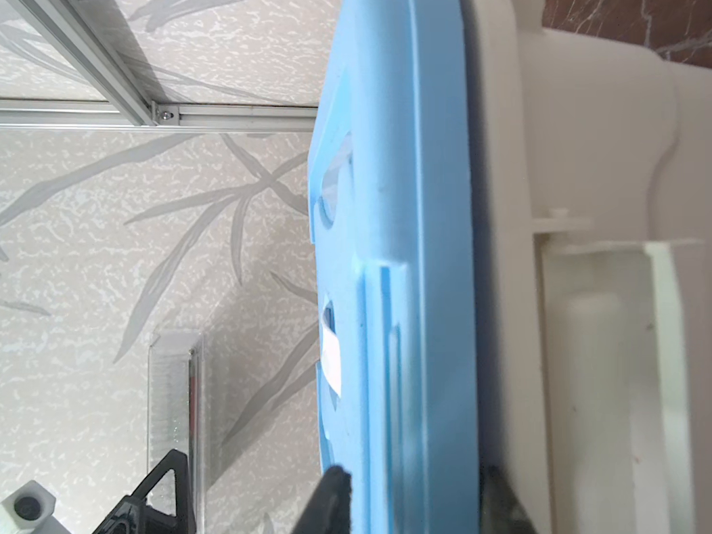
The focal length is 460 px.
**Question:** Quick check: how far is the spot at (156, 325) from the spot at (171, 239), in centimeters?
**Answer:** 12.1 cm

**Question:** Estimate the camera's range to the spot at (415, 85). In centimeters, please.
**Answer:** 8.8 cm

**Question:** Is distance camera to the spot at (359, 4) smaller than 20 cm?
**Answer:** yes

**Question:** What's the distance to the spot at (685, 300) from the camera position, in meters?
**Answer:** 0.072 m

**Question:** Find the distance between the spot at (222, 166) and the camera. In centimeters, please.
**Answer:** 73.8 cm

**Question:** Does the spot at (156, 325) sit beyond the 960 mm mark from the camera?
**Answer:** no

